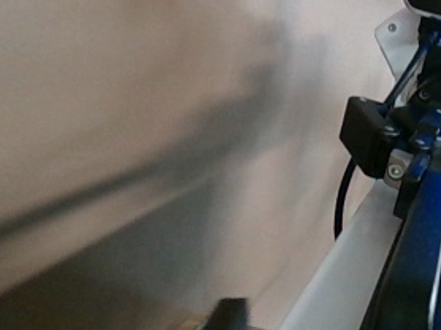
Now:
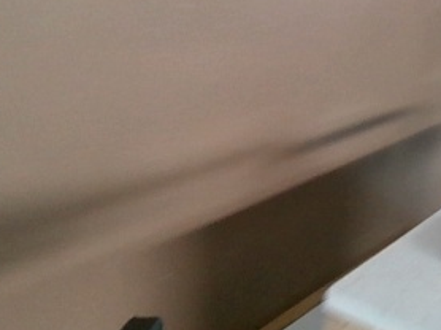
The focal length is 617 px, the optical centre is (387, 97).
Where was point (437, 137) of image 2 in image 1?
[215, 194]
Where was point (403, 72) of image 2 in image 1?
[173, 102]
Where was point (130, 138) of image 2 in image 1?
out of view
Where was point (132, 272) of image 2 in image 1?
out of view
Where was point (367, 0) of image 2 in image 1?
out of view
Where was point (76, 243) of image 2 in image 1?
out of view
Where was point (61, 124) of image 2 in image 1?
out of view
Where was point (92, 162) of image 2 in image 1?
out of view
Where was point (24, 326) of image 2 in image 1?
out of view
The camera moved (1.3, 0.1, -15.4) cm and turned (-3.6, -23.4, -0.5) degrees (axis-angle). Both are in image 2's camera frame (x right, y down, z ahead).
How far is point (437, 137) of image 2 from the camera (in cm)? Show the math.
Same point in image 1: (215, 194)
Lens distortion: small
Without the rotation = (215, 194) rotated by (3.6, 23.4, 0.5) degrees = (472, 152)
Disparity in x = 472 - 437 = 35 px
Pixels from centre = 472 - 387 = 85 px
Depth = (focal length * move right - pixels from centre * move ahead) / disparity = (617 * 1.3 - 85 * (-15.4)) / 35 = (802.1 - (-1309)) / 35 = 2111.1 / 35 = 60.3 cm
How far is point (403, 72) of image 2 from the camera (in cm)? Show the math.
Same point in image 1: (173, 102)
Lens distortion: small
Without the rotation = (173, 102) rotated by (3.6, 23.4, 0.5) degrees = (433, 63)
Disparity in x = 433 - 403 = 30 px
Pixels from centre = 433 - 387 = 46 px
Depth = (focal length * move right - pixels from centre * move ahead) / disparity = (617 * 1.3 - 46 * (-15.4)) / 30 = (802.1 - (-708.4)) / 30 = 1510.5 / 30 = 50.4 cm
